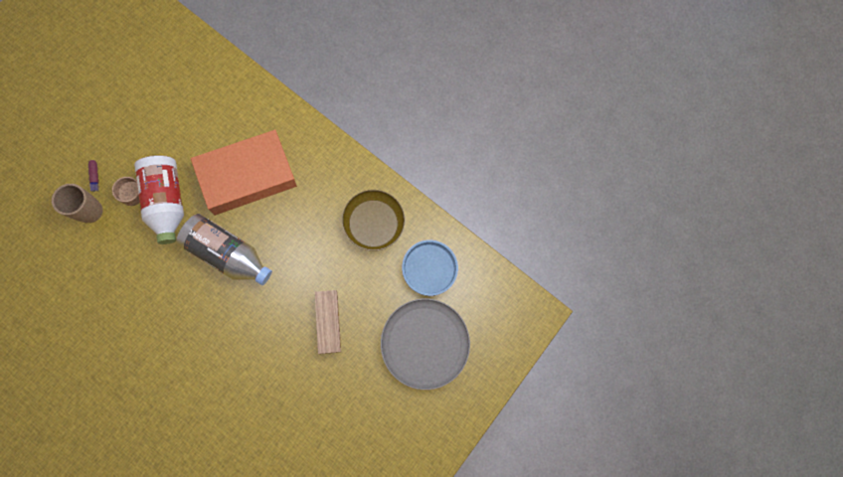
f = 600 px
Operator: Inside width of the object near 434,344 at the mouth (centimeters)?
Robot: 15.1 centimeters
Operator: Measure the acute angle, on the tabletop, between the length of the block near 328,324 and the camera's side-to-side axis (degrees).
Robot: 85 degrees
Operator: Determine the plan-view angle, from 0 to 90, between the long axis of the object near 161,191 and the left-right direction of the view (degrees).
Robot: 77 degrees
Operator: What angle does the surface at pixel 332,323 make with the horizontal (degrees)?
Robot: 1 degree
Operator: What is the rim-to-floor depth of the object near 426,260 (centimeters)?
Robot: 1.5 centimeters
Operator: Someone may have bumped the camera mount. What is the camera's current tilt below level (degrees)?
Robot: 77 degrees
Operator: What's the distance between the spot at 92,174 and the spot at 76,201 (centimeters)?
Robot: 5.5 centimeters
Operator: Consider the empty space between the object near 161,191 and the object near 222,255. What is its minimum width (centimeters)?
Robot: 0.8 centimeters
